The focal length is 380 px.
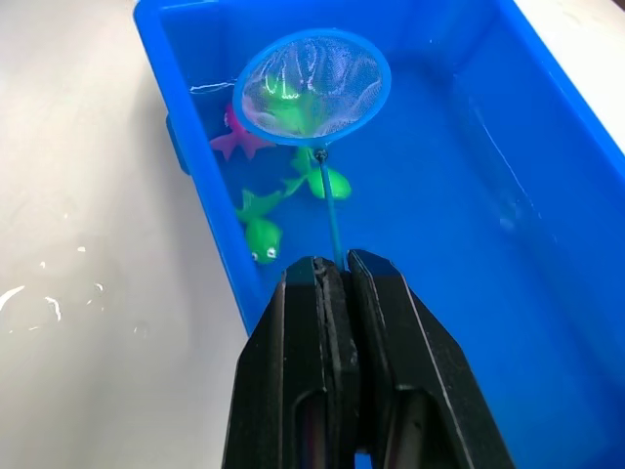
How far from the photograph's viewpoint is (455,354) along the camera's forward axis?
6.1 cm

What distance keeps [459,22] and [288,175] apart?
14.4cm

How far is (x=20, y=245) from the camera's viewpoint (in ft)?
0.605

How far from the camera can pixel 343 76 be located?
177 mm

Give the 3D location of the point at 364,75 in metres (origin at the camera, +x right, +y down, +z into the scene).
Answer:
(0.024, -0.071, 0.175)

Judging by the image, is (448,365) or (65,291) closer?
(448,365)

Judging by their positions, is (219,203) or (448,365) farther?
(219,203)

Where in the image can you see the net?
(314,87)

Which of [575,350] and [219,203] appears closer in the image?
[219,203]

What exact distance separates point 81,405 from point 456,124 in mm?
256

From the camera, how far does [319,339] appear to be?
61 mm

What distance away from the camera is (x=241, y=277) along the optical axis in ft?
0.415

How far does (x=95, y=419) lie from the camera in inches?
6.37

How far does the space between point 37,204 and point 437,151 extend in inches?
8.88

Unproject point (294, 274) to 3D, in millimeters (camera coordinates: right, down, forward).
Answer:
(-4, 9, 77)

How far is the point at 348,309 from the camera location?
0.071 meters

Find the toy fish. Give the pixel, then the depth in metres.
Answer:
(262, 235), 0.189 metres

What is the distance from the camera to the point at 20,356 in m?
0.166

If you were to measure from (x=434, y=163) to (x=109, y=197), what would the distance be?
0.187 meters
